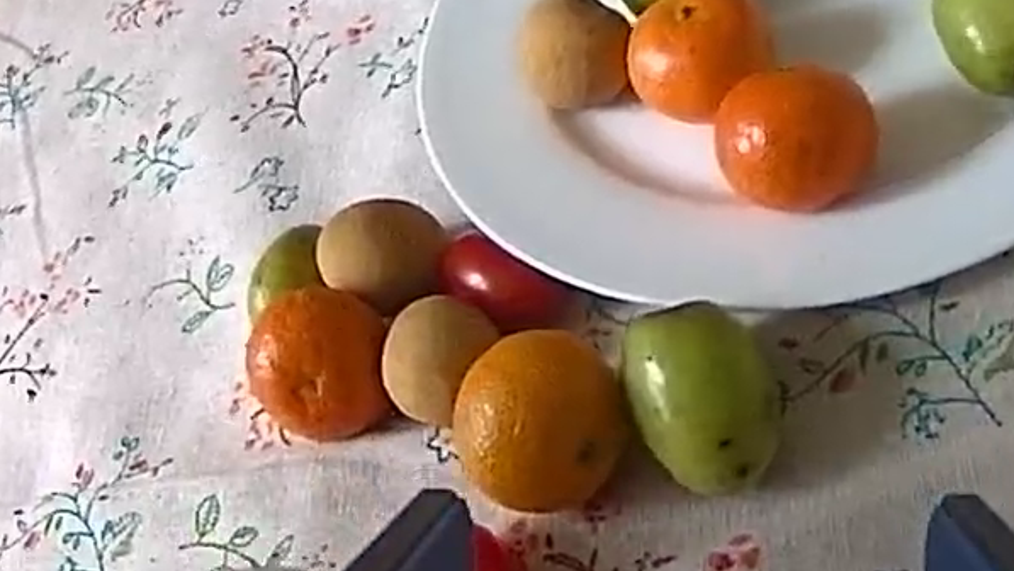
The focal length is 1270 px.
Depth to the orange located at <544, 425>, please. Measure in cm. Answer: 23.0
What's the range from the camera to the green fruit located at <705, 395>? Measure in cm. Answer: 22.2
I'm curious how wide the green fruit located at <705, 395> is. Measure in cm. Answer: 2.6
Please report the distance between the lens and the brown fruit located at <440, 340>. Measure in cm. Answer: 25.3
